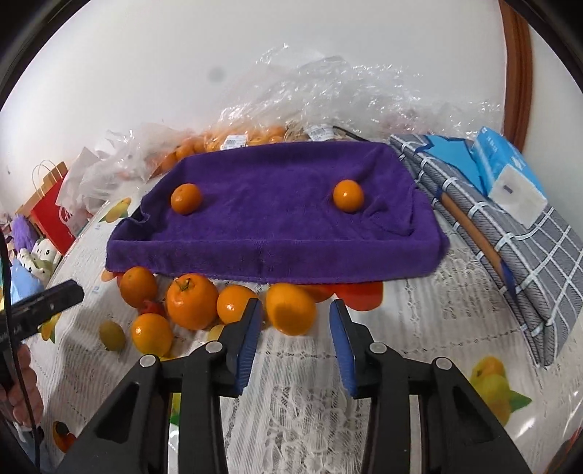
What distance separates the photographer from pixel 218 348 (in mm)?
76

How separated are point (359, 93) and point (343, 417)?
0.469 m

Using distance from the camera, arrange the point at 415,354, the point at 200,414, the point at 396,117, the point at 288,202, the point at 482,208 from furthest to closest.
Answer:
the point at 396,117 → the point at 288,202 → the point at 482,208 → the point at 415,354 → the point at 200,414

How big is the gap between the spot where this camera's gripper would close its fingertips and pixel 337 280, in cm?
5.3

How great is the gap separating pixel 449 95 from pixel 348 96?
24.8cm

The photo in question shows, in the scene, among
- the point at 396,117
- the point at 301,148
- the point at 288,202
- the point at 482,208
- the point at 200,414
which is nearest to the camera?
the point at 200,414

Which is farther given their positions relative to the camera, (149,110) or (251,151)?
(149,110)

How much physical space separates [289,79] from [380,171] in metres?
0.280

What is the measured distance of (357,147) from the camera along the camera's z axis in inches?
11.24

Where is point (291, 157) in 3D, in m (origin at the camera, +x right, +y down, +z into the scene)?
(-0.006, -0.131, 0.309)

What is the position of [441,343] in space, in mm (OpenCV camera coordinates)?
(106, 69, 127)

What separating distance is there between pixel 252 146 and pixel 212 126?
0.190 meters

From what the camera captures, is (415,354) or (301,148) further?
(301,148)

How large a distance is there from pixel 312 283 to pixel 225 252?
0.073 meters

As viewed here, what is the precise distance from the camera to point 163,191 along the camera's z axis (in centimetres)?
27.7

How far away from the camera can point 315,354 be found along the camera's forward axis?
140 millimetres

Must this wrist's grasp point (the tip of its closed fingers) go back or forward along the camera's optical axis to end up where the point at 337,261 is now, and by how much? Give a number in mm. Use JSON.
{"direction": "forward", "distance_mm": 32}

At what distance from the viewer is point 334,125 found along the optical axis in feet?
1.110

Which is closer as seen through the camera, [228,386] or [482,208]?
[228,386]

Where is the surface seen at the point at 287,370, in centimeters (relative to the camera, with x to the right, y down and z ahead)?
(-0.5, 8.1, 13.3)

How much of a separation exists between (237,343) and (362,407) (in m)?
0.093

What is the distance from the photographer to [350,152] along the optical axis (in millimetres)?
289

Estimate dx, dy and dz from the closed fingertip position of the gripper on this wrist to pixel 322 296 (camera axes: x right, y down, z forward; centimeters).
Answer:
(2.0, 0.1, 4.2)

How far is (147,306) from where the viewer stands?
15.4 centimetres

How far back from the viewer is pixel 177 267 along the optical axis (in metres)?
0.187

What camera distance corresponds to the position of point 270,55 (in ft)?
1.071

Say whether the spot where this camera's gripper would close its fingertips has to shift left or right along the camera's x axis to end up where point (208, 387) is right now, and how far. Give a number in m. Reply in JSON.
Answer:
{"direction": "left", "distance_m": 0.028}
